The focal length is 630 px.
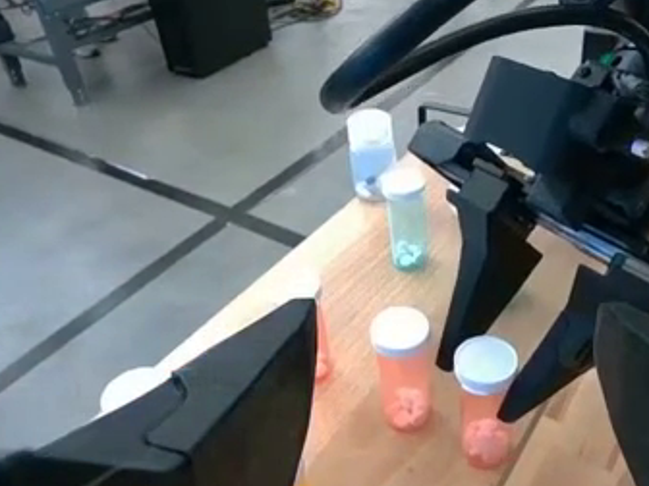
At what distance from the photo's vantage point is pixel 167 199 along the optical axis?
2.520 metres

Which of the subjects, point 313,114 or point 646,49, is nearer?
point 646,49

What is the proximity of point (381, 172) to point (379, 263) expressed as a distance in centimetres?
8.0

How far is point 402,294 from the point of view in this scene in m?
0.386

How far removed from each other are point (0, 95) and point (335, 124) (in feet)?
6.394

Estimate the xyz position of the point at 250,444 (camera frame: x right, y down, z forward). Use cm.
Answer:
(-0.8, 2.3, 7.3)

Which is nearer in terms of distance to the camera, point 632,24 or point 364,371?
point 632,24

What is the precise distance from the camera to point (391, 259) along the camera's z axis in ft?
1.358

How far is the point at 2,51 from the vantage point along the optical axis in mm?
3552

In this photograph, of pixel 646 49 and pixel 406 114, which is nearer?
pixel 646 49

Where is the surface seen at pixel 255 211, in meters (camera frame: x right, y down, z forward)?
(-0.243, -0.120, 2.375)

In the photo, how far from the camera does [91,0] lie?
333.3 centimetres

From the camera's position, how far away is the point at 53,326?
6.592 ft

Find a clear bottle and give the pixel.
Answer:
(367, 155)

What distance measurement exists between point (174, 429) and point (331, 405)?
0.271 meters

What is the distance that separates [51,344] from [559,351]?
1.912 m

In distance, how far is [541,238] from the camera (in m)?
0.405

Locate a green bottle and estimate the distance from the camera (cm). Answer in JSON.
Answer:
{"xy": [406, 218], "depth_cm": 38.1}

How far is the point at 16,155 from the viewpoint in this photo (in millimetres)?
2990
